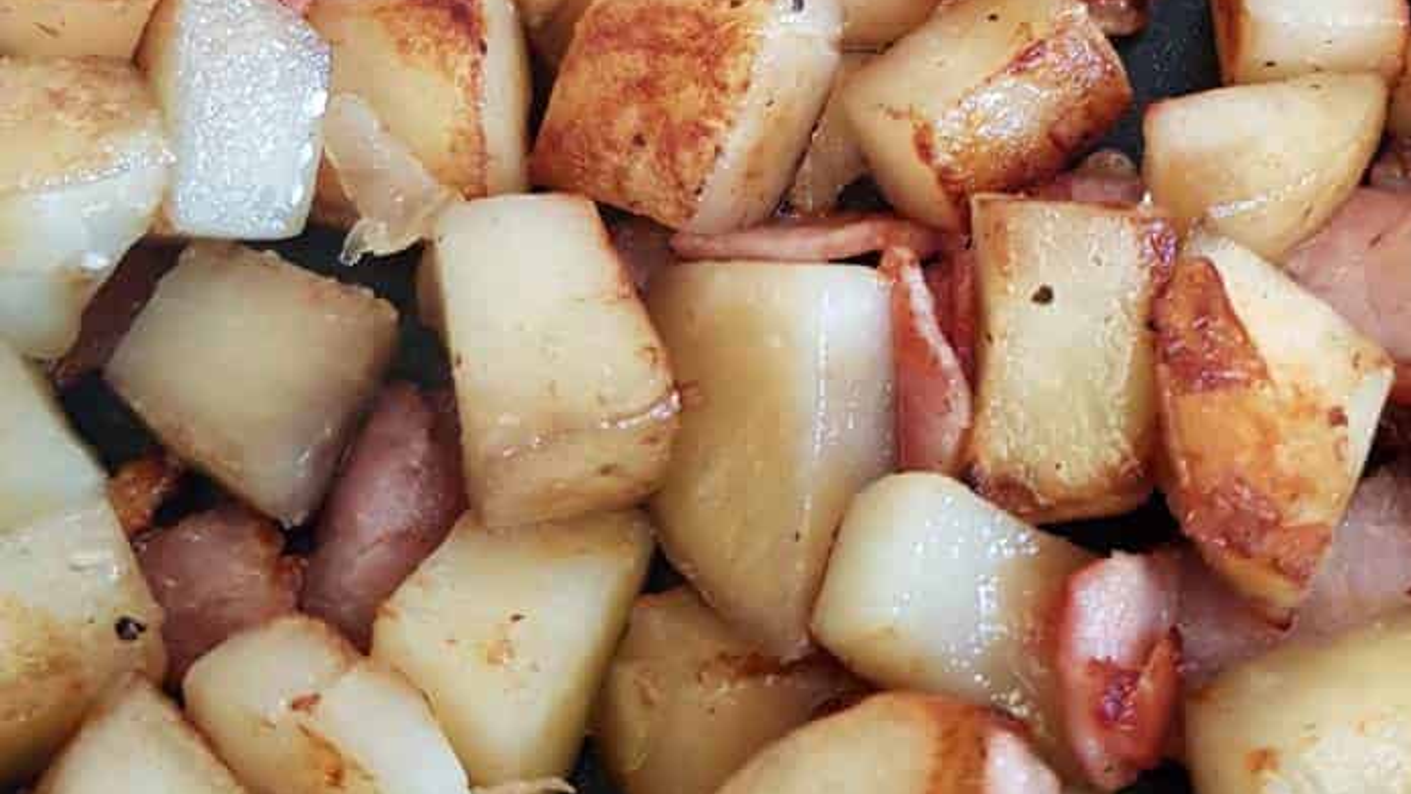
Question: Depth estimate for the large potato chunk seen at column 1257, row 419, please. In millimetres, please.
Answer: 273 mm.

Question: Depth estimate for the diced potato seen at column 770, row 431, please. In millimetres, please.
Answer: 275 mm.

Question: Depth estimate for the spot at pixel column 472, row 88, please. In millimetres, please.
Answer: 293 mm.

